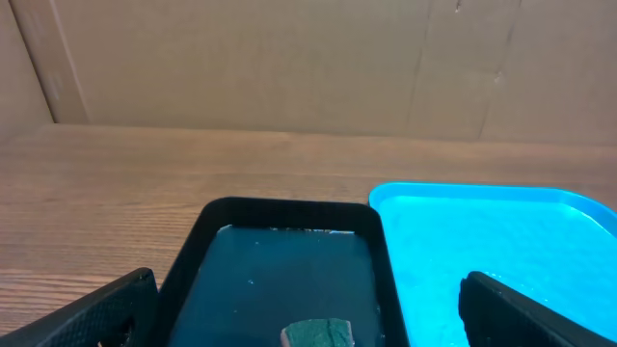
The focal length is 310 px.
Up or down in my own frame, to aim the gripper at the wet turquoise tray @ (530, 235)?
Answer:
Down
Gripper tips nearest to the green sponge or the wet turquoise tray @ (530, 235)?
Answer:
The green sponge
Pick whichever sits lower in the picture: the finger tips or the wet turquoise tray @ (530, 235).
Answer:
The finger tips
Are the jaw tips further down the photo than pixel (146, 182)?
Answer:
Yes
